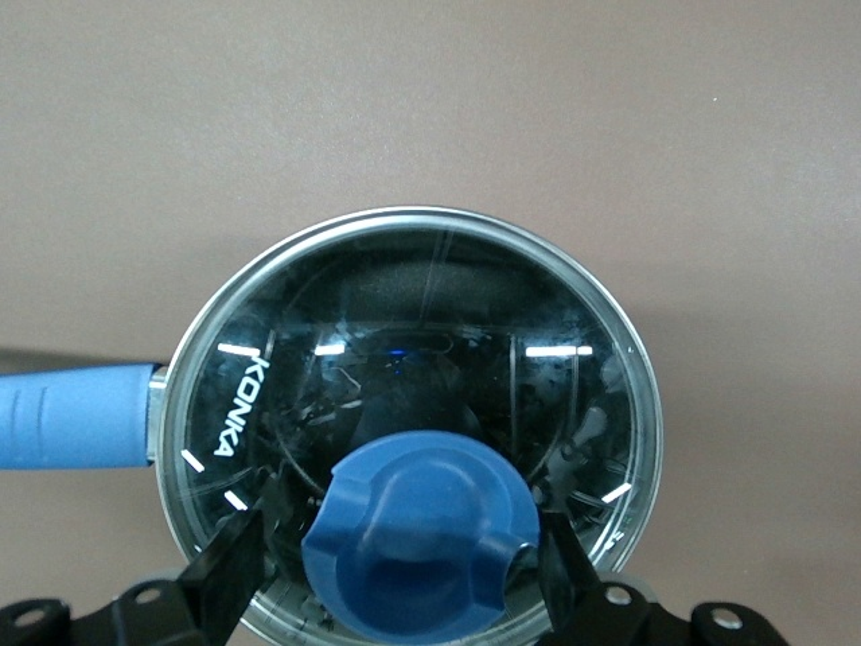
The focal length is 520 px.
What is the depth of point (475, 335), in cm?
17.0
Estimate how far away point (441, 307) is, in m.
0.169
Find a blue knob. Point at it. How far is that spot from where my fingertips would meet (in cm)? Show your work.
Where the fingertips would meet: at (402, 526), depth ~ 16.4 cm
Blue knob: at (419, 532), depth ~ 13.2 cm
Ahead = object depth - fingertip depth = 13.2 - 16.4 = -3.2 cm
Right of the fingertips ~ 0.6 cm
Down from the fingertips ~ -1.1 cm
Distance = sqrt(ahead**2 + right**2 + down**2) = sqrt((-3.2)**2 + 0.6**2 + (-1.1)**2) = 3.4 cm
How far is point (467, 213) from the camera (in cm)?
16.5
